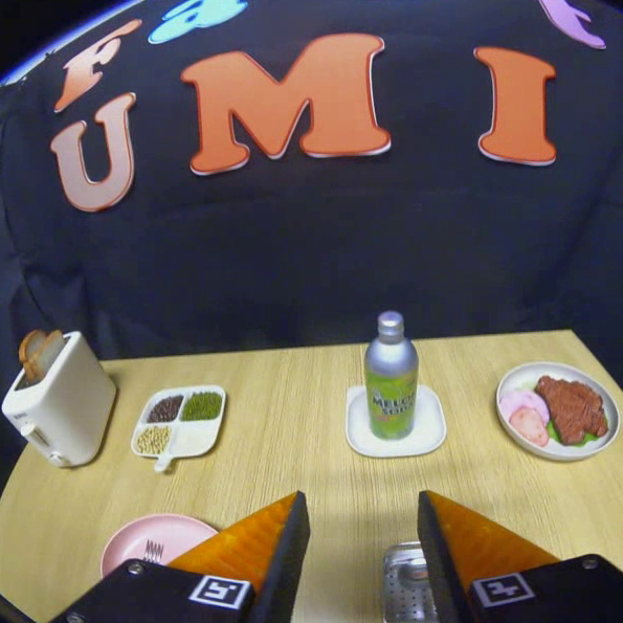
Q1. Give me the width of the green bottle at (391, 379), please.
A1. about 6.0 cm

Q2. How far off is the metal cutlery holder at (405, 586) from whoever took this picture?
A2. about 26.0 cm

Q3. In the actual world, the pink plate at (158, 532) is how far from the white square coaster at (430, 432)?
A3. about 40.0 cm

Q4. Which is the more faraway one, the white square coaster at (430, 432) or the pink plate at (158, 532)?
A4. the white square coaster

Q5. How far are the green bottle at (391, 379) and the metal cutlery holder at (405, 586) from each other?
A5. about 25.4 cm

Q6. How far does the camera sit from the green bottle at (391, 379)?
A6. about 37.4 cm

